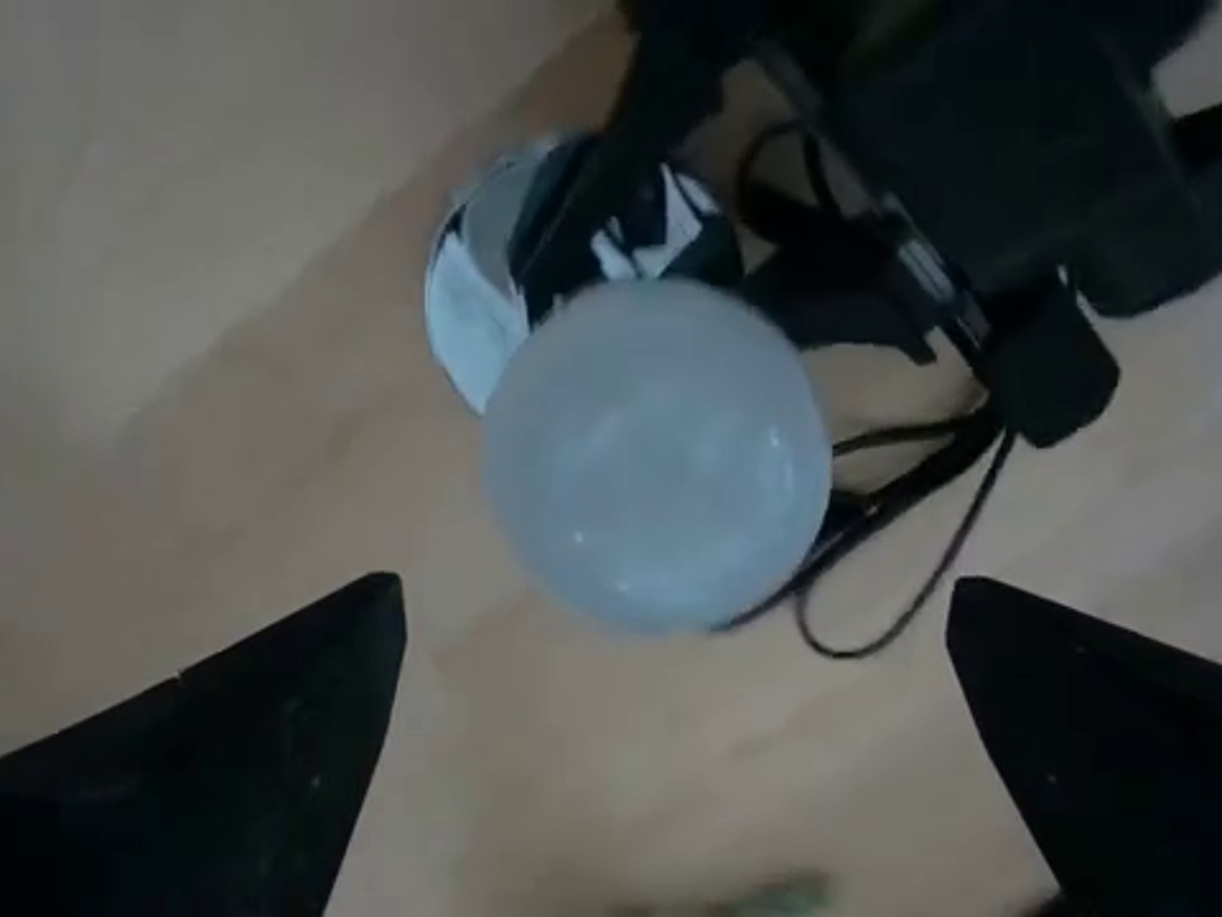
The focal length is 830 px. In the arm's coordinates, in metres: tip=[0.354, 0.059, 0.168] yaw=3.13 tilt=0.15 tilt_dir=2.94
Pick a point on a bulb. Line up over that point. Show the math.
Bulb: at (653, 431)
Where the gripper would land: (634, 519)
Error right in the picture ~ 0.004 m
Error up in the picture ~ 0.014 m
Picture right, in the arm's axes = (cos(yaw), sin(yaw)) = (cos(3.13), sin(3.13)) = (-1.000, 0.012)
Picture up, in the arm's axes = (-sin(yaw), cos(yaw)) = (-0.012, -1.000)
Move = error right * picture right + error up * picture up = 0.004 * (-1.000, 0.012) + 0.014 * (-0.012, -1.000) = (-0.004, -0.014) m
Target = tip + move = (0.354, 0.059) + (-0.004, -0.014) = (0.350, 0.045) m
Distance to move = sqrt((-0.004)**2 + (-0.014)**2) = 0.015 m
Lined up to begin with (within 0.02 m)? 0.015 < 0.02, so yes
